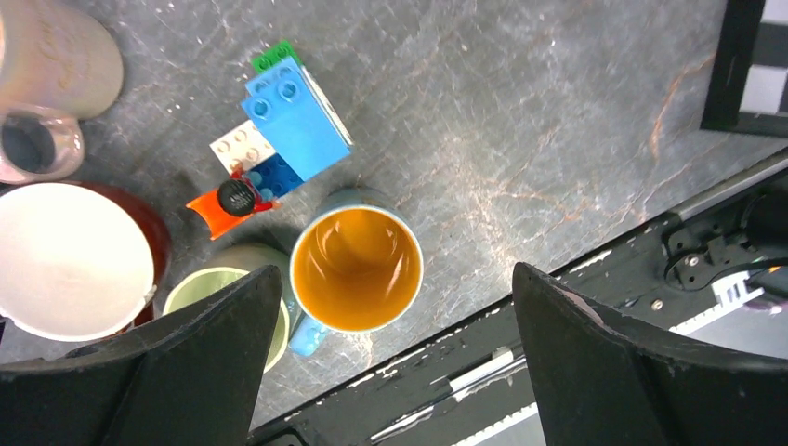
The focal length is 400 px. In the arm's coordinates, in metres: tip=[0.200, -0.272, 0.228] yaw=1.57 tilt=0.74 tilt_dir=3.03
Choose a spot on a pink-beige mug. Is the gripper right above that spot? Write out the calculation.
Pink-beige mug: at (61, 64)
Going straight down, the gripper lands at: (374, 211)
Error right in the picture ≈ -0.196 m
Error up in the picture ≈ 0.105 m
Picture right, in the arm's axes = (cos(yaw), sin(yaw)) = (cos(1.57), sin(1.57)) = (0.001, 1.000)
Picture up, in the arm's axes = (-sin(yaw), cos(yaw)) = (-1.000, 0.001)
Move = error right × picture right + error up × picture up = -0.196 × (0.001, 1.000) + 0.105 × (-1.000, 0.001) = (-0.105, -0.196) m
Goal = tip + move = (0.200, -0.272) + (-0.105, -0.196) = (0.095, -0.468) m
Distance to move = √((-0.105)² + (-0.196)²) = 0.222 m
Lined up (within 0.02 m)? 0.222 ≥ 0.02, so no
